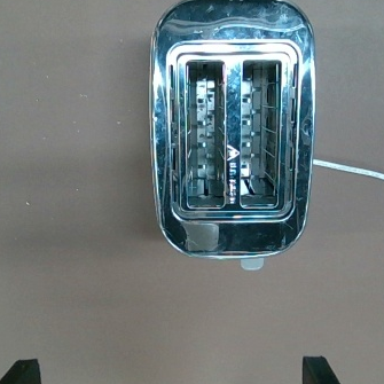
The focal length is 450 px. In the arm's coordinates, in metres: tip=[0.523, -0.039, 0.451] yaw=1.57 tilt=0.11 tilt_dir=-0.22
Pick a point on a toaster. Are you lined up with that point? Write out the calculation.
Toaster: at (232, 123)
Going straight down, the gripper lands at: (194, 199)
Error right in the image ≈ 0.036 m
Error up in the image ≈ 0.076 m
Image right, in the arm's axes = (cos(yaw), sin(yaw)) = (cos(1.57), sin(1.57)) = (0.001, 1.000)
Image up, in the arm's axes = (-sin(yaw), cos(yaw)) = (-1.000, 0.001)
Move = error right * image right + error up * image up = 0.036 * (0.001, 1.000) + 0.076 * (-1.000, 0.001) = (-0.076, 0.036) m
New position = tip + move = (0.523, -0.039) + (-0.076, 0.036) = (0.447, -0.003) m
Distance to move = sqrt((-0.076)^2 + 0.036^2) = 0.084 m
Lined up (within 0.02 m)? 0.084 >= 0.02, so no
